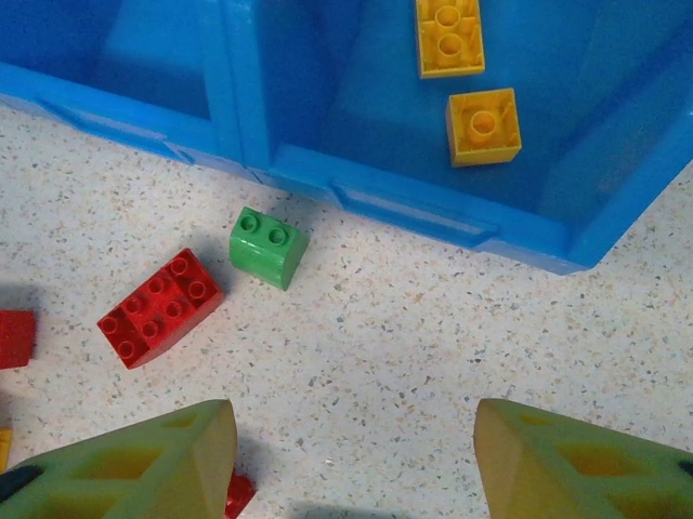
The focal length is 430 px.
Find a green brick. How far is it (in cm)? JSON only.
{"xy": [265, 248], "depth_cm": 20.8}
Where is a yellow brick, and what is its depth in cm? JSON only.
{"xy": [482, 121], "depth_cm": 21.5}
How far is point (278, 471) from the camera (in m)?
0.222
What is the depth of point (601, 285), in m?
0.217
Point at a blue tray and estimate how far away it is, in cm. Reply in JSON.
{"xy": [299, 96], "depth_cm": 19.3}
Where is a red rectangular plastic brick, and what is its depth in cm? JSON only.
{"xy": [181, 294], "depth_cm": 22.1}
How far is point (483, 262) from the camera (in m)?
0.225
